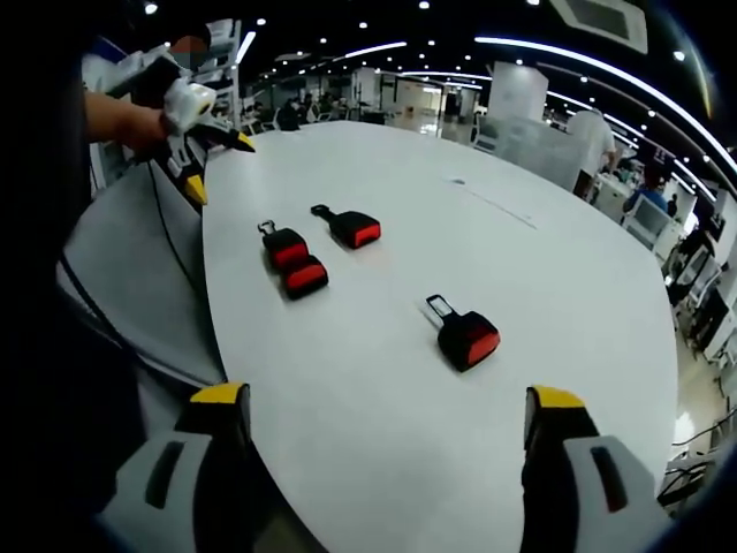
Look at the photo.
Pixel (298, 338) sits 23.0cm from the camera.
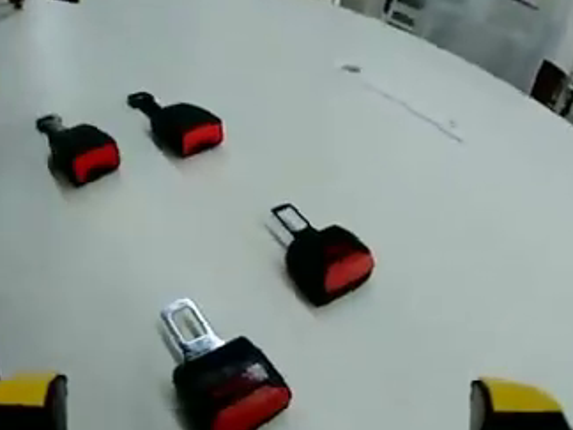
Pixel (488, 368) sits 22.0cm from the camera.
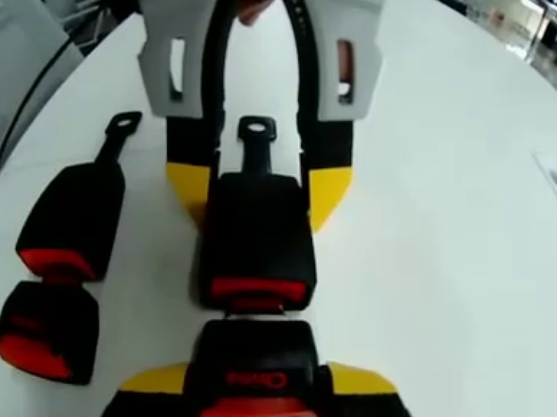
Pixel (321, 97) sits 11.8cm from the camera.
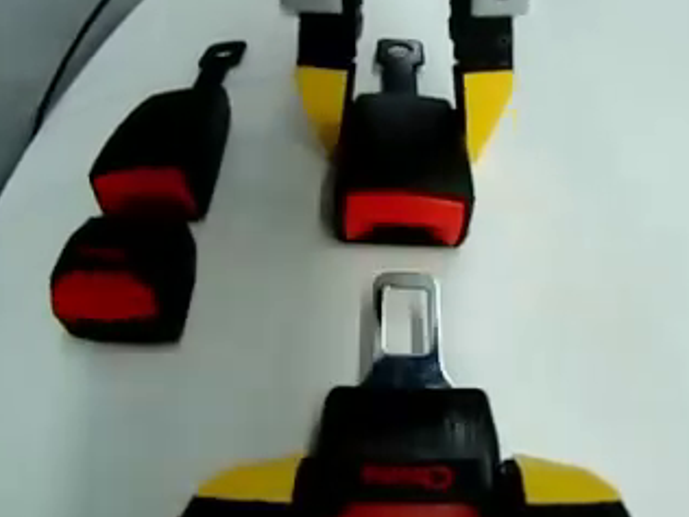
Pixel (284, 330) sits 16.1cm from the camera.
